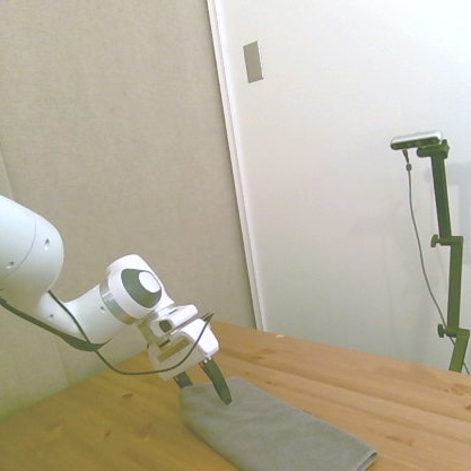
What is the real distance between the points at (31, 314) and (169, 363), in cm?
30.5
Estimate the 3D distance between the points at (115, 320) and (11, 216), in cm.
28.1
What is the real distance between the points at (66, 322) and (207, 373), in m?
0.269
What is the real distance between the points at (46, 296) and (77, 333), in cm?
8.7
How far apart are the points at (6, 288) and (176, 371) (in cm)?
39.4
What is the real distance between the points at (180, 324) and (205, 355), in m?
0.073
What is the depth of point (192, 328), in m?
0.828
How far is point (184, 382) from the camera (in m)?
0.920
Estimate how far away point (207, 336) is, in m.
0.834
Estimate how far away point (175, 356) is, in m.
0.887
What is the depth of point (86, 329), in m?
0.775
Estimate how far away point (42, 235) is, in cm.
58.2
